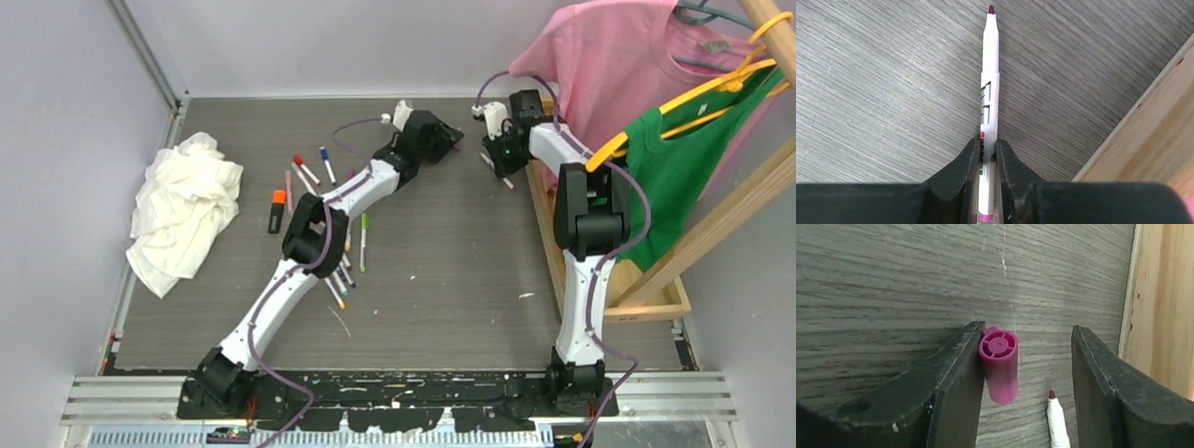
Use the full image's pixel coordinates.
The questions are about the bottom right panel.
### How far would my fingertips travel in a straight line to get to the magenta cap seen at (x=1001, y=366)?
0.8 inches.

